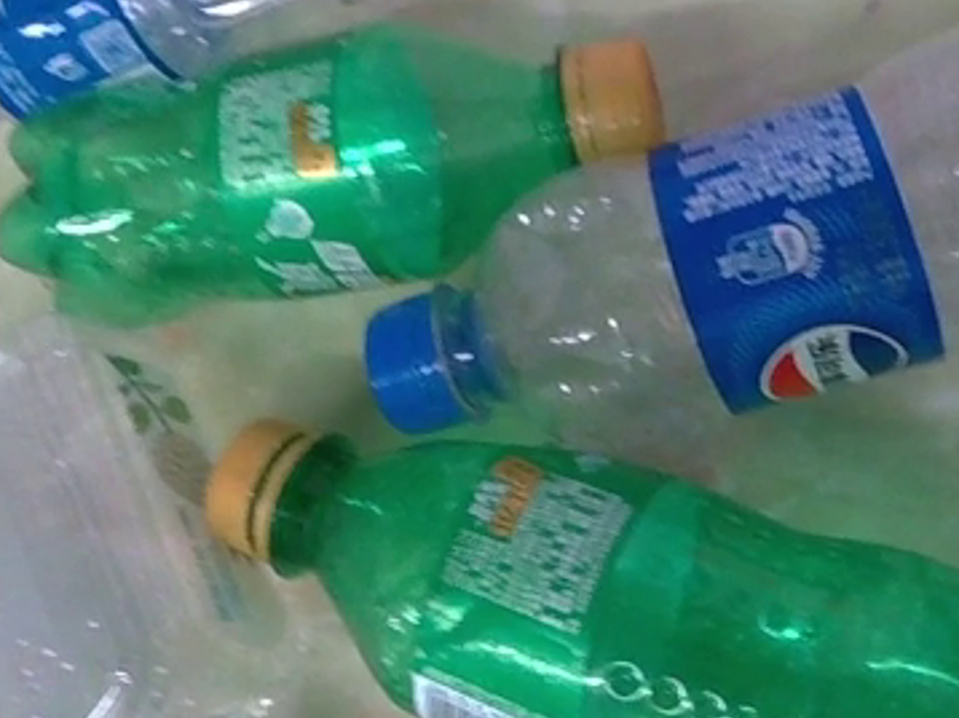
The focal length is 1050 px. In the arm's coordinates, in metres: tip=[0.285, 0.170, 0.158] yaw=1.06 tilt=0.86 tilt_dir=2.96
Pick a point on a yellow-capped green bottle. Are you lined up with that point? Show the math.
Yellow-capped green bottle: at (716, 671)
Where the gripper would land if lowered straight down: (690, 662)
Error right in the picture ≈ 0.004 m
Error up in the picture ≈ -0.001 m
Picture right, in the arm's axes = (cos(yaw), sin(yaw)) = (cos(1.06), sin(1.06)) = (0.489, 0.872)
Picture up, in the arm's axes = (-sin(yaw), cos(yaw)) = (-0.872, 0.489)
Move = error right × picture right + error up × picture up = 0.004 × (0.489, 0.872) + (-0.001) × (-0.872, 0.489) = (0.003, 0.003) m
Goal = tip + move = (0.285, 0.170) + (0.003, 0.003) = (0.288, 0.173) m
Length of the move = √(0.003² + 0.003²) = 0.004 m
Lined up (within 0.02 m)? 0.004 < 0.02, so yes
